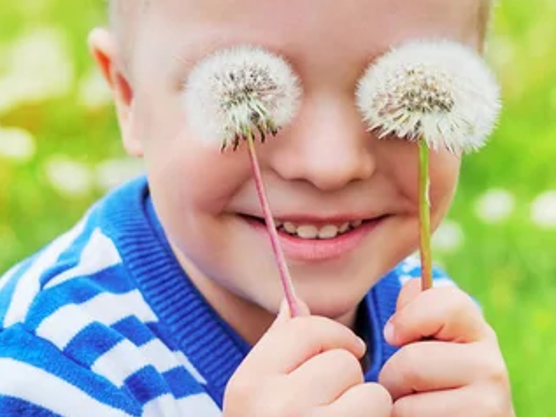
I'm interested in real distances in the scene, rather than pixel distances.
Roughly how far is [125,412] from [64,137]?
1.79 metres

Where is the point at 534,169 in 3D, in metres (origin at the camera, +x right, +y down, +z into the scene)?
(0.55, -0.08, 2.60)

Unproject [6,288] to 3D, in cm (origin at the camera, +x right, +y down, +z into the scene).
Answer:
(-25, 7, 117)

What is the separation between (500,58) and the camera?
326 cm

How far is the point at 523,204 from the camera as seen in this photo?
2.37m

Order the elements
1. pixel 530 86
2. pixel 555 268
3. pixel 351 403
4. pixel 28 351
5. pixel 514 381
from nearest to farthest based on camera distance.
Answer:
pixel 351 403
pixel 28 351
pixel 514 381
pixel 555 268
pixel 530 86

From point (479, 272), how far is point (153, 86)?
1.13 meters

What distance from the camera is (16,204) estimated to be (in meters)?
2.32

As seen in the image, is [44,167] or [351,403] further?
[44,167]

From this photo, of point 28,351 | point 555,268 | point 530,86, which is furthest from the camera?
point 530,86

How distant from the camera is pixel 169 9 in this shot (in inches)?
39.6

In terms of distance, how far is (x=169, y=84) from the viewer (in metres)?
1.02

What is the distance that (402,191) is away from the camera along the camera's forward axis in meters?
1.01

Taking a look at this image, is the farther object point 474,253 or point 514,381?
point 474,253

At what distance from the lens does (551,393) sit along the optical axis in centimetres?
163

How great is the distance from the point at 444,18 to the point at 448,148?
14 centimetres

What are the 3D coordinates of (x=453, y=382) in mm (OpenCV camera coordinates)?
(133, 133, 927)

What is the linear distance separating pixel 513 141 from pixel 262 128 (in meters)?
1.90

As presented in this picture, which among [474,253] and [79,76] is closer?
[474,253]

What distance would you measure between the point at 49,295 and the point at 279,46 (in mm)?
331

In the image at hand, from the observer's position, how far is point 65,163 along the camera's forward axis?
2.31 m

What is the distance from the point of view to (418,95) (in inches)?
34.8

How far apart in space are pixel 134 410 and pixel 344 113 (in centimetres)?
33
